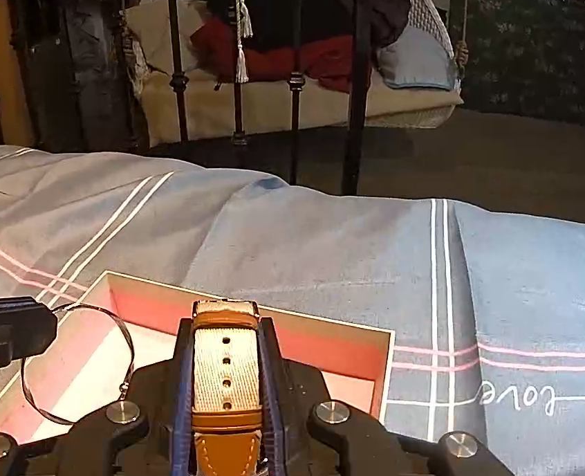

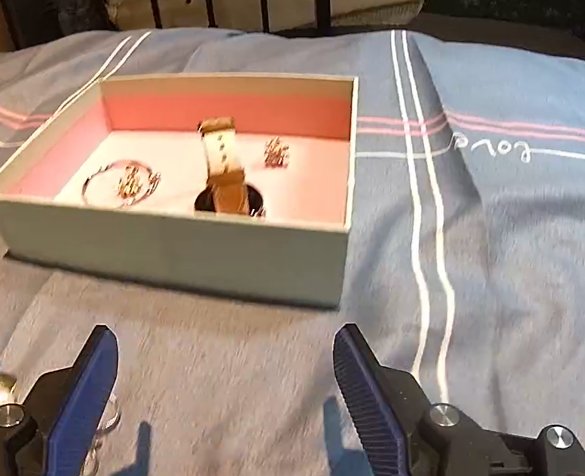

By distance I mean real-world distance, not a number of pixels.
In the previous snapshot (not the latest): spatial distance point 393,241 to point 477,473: 0.325 meters
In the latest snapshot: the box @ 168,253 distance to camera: 0.185 meters
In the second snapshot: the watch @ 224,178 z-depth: 0.199 meters
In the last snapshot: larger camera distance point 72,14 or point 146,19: point 72,14
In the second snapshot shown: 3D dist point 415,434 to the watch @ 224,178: 0.152 meters
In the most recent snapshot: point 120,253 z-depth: 0.191 meters
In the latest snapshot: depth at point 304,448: 0.141 meters
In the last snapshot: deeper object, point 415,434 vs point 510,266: point 510,266
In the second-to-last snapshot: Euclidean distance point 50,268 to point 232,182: 0.213 meters
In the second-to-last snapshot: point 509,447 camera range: 0.210 meters
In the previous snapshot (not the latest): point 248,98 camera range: 1.207 meters
